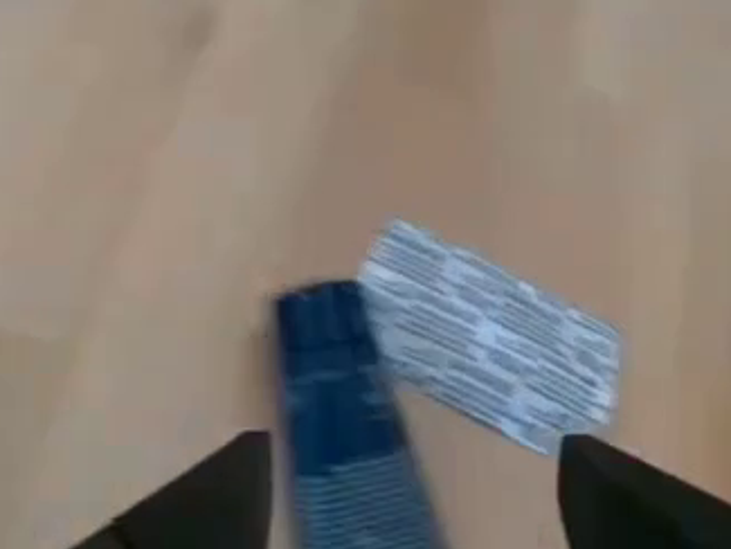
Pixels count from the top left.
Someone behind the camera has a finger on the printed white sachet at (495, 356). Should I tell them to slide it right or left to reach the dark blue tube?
left
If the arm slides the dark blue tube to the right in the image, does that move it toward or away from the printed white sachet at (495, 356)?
toward
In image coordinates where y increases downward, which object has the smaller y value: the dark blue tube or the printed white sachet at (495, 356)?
the printed white sachet
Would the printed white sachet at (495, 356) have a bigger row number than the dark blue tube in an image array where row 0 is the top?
no
